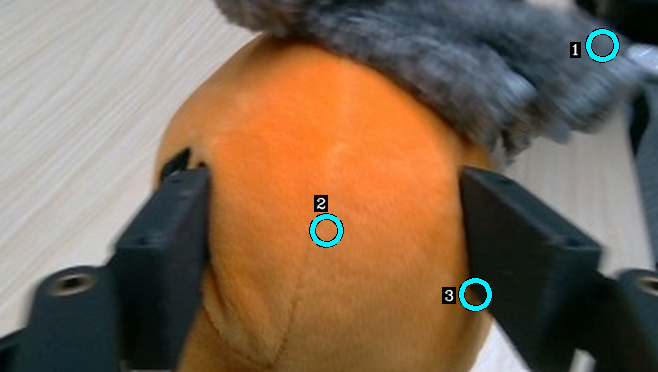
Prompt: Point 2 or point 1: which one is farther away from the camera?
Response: point 1

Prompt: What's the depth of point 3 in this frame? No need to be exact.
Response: 9 cm

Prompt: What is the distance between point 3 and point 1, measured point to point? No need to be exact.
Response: 7 cm

